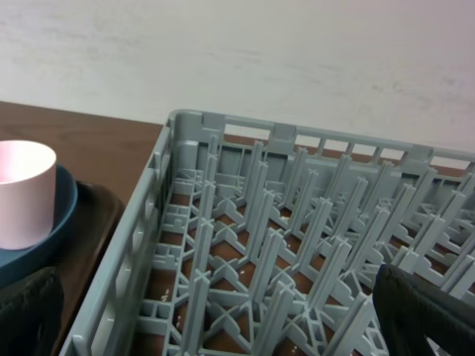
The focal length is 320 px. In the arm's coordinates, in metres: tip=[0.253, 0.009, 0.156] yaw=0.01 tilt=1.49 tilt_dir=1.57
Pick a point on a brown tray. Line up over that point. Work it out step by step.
Brown tray: pixel (76, 258)
Going straight down, the gripper lands: below the picture
Offset right in the picture: about -0.113 m
Offset up in the picture: about 0.162 m
Picture right, in the arm's axes = (cos(yaw), sin(yaw)) = (cos(0.01), sin(0.01)) = (1.000, 0.010)
Picture up, in the arm's axes = (-sin(yaw), cos(yaw)) = (-0.010, 1.000)
Move = offset right * picture right + offset up * picture up = -0.113 * (1.000, 0.010) + 0.162 * (-0.010, 1.000) = (-0.115, 0.161) m
Goal = tip + move = (0.253, 0.009) + (-0.115, 0.161) = (0.138, 0.170) m
Distance to move = sqrt((-0.115)^2 + 0.161^2) = 0.198 m
Lined up before the move (within 0.02 m)? 0.198 >= 0.02, so no
